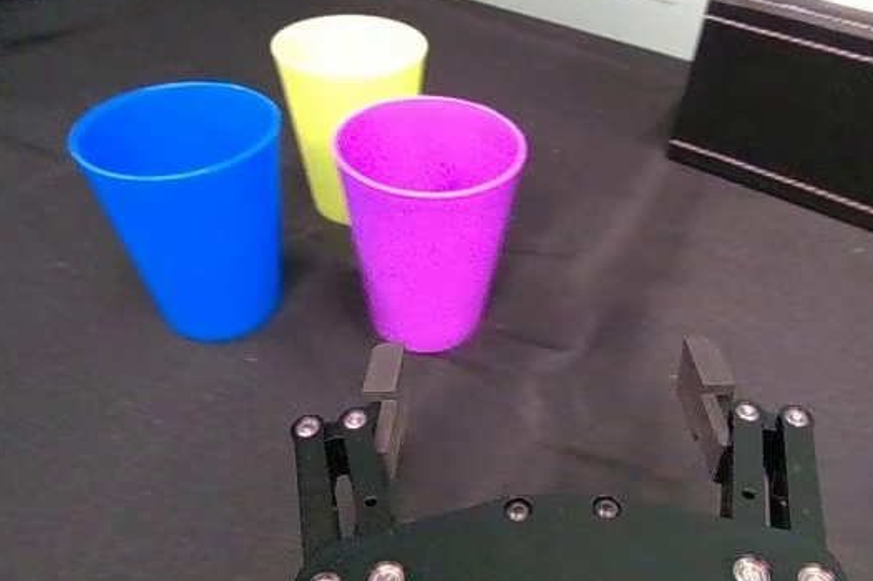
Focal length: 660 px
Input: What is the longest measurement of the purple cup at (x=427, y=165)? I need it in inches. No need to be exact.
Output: 4 in
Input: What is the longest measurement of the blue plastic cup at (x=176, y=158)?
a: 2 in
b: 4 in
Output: b
